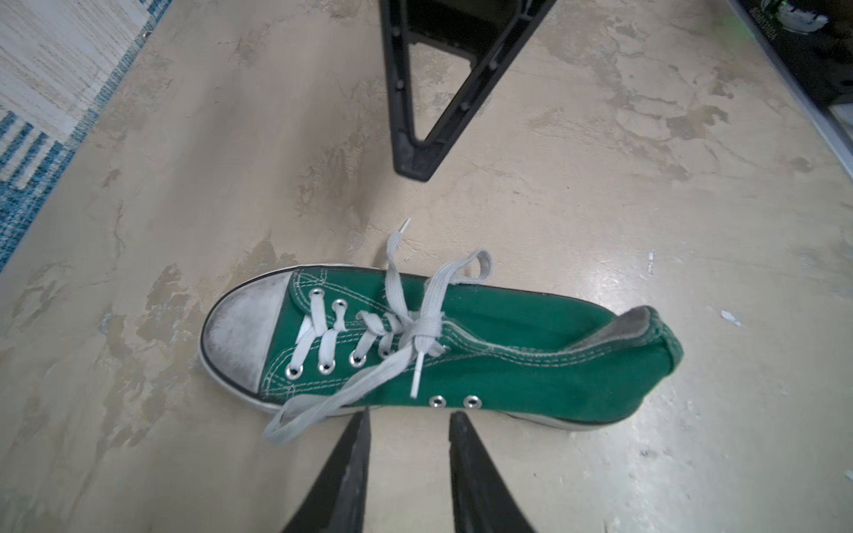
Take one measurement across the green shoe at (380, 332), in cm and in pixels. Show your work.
Actual span ≈ 24.1 cm
Opposite edges: (200, 340), (660, 320)
Span in the image = √((660 − 200)² + (340 − 320)²) = 460 px
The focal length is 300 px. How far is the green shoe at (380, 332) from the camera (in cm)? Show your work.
Distance from the camera = focal length × actual span / span in the image = 300 × 24.1 / 460 = 15.7 cm
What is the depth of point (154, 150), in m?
0.325
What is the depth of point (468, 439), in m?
0.077
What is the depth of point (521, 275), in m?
0.211
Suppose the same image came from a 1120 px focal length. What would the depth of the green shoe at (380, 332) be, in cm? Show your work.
Distance from the camera = focal length × actual span / span in the image = 1120 × 24.1 / 460 = 58.7 cm
